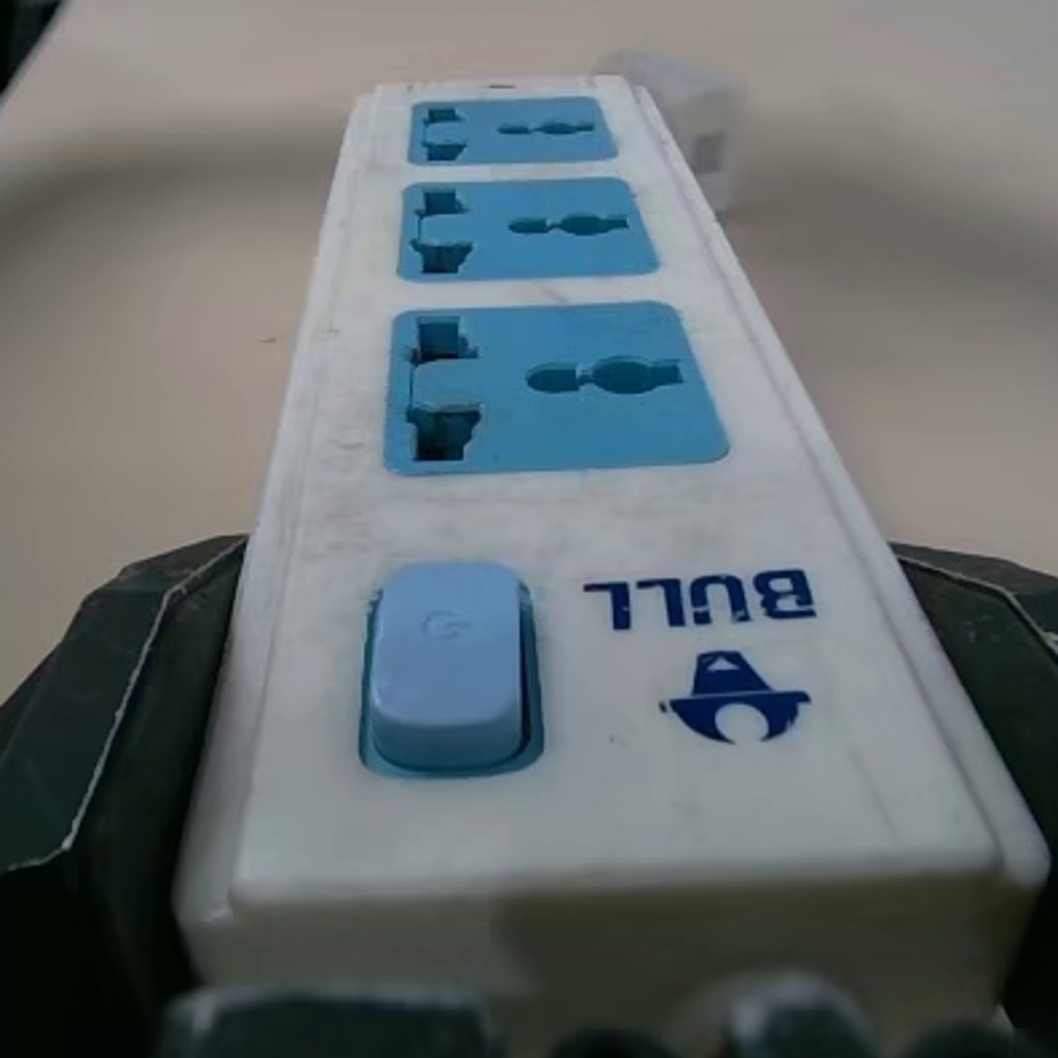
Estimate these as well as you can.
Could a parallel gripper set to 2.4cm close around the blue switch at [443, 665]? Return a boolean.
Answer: True
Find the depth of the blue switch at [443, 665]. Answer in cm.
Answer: 6.9
